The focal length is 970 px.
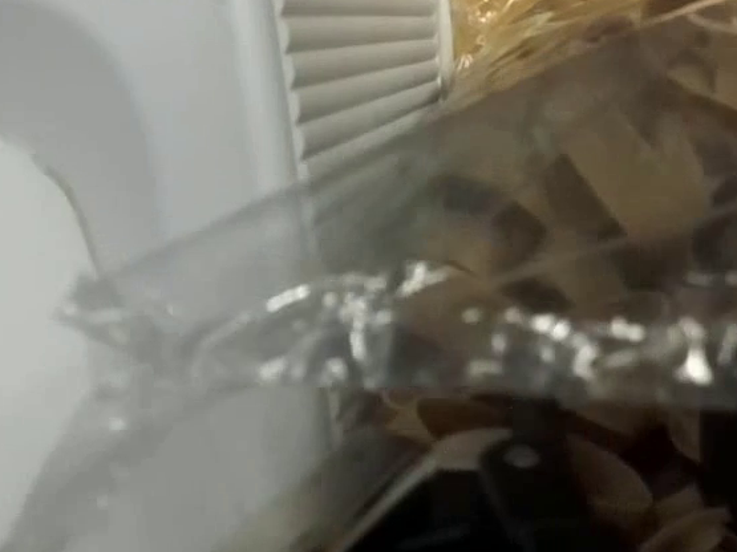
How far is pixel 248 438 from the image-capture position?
7.37 inches

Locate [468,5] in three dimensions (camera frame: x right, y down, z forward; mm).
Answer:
(33, -88, 318)

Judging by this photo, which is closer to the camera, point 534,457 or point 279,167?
point 534,457

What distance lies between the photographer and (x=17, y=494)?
20.4 cm

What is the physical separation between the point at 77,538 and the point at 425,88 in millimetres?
157

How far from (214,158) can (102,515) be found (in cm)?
7.7

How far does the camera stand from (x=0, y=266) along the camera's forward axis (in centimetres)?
19.4

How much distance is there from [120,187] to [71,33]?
0.091 feet

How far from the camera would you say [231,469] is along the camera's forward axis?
189 mm

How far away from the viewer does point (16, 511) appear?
20.5 cm

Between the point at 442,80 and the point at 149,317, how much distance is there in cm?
15.5

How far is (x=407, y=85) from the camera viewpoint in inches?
10.23

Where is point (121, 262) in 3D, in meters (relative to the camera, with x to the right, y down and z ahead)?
(-0.045, -0.002, 0.186)

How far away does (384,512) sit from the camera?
111 mm

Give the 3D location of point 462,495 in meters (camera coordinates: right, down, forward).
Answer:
(0.011, 0.027, 0.116)

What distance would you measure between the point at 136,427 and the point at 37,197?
47 mm

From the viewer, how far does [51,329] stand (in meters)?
0.194

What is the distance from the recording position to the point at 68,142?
184 mm

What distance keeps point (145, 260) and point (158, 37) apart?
0.130 ft
